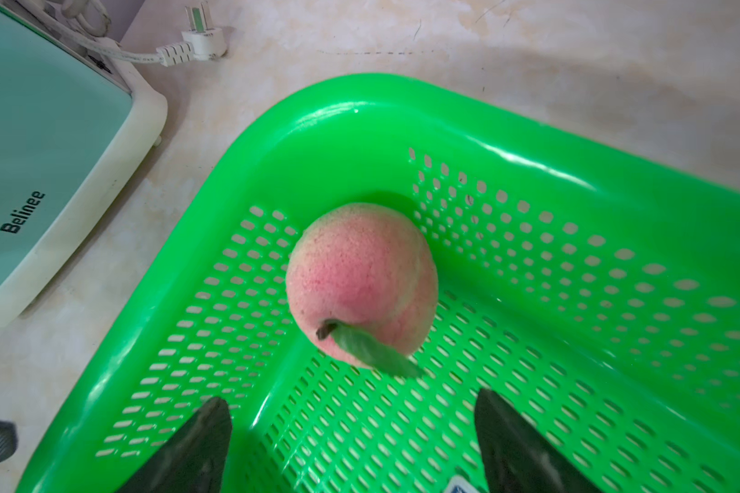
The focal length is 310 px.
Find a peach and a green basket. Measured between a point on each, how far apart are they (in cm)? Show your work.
Peach: at (362, 273), depth ≈ 12.2 cm
Green basket: at (617, 310), depth ≈ 11.0 cm
Offset across the image ≈ 9.2 cm
Depth offset = 12.2 - 11.0 = 1.2 cm
Straight-line distance = sqrt(offset across the image^2 + depth offset^2) = sqrt(9.2^2 + 1.2^2) = 9.3 cm
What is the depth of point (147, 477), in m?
0.07
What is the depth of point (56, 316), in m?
0.30
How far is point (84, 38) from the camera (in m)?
0.25
